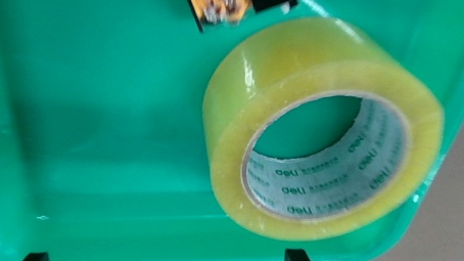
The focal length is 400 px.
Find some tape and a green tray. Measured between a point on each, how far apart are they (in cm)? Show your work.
Tape: pixel (321, 196), depth: about 22.6 cm
Green tray: pixel (62, 62), depth: about 20.2 cm
Offset across the image: about 15.8 cm
Depth offset = 22.6 - 20.2 = 2.4 cm
Total distance = sqrt(offset across the image^2 + depth offset^2) = sqrt(15.8^2 + 2.4^2) = 16.0 cm
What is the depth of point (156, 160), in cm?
24.2
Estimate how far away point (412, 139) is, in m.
0.19
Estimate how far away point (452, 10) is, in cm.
19.8
